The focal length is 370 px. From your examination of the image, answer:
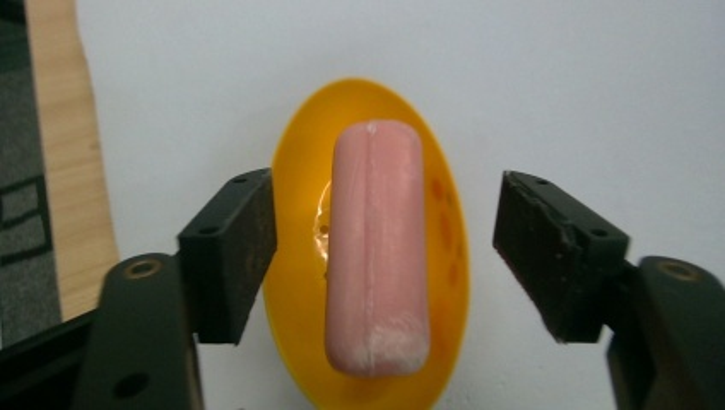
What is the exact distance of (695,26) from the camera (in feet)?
0.783

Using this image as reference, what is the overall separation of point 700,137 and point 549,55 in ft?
0.317

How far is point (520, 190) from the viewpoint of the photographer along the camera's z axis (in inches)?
3.69

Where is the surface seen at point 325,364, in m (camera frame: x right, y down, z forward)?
(-0.013, 0.056, 0.129)

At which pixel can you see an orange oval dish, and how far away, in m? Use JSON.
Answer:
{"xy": [443, 248], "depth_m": 0.138}

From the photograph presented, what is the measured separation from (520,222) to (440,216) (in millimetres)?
50

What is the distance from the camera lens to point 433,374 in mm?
121

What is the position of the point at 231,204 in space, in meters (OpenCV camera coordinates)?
(-0.029, 0.000, 0.083)

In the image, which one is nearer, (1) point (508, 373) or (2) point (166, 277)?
(2) point (166, 277)

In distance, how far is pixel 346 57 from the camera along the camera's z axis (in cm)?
22.2

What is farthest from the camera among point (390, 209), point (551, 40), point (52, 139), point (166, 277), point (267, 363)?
point (551, 40)

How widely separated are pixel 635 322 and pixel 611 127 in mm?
188

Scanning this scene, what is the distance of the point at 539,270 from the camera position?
3.33 inches

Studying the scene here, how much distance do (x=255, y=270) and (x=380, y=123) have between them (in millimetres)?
59

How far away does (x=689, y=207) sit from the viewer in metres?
0.198

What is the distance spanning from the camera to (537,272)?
3.35 inches

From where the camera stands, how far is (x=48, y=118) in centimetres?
21.5

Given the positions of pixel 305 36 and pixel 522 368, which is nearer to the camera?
pixel 522 368
